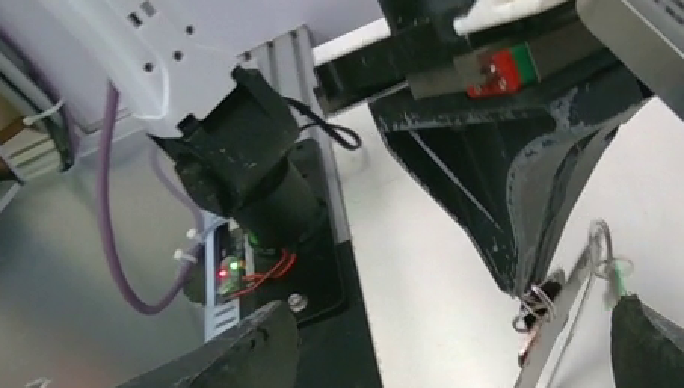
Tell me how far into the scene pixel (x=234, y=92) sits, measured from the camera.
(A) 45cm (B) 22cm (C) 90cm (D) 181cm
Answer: (A) 45cm
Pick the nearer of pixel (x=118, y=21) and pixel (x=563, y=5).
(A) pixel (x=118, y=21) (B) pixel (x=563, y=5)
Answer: (B) pixel (x=563, y=5)
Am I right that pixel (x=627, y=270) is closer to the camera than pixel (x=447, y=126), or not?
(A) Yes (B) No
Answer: (B) No
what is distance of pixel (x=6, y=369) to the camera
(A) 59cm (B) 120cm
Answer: (A) 59cm
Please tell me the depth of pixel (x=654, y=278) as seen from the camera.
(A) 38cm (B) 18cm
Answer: (A) 38cm
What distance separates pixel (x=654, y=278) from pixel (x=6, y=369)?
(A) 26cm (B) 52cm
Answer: (B) 52cm
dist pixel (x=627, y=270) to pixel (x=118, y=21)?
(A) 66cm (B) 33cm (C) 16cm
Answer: (B) 33cm
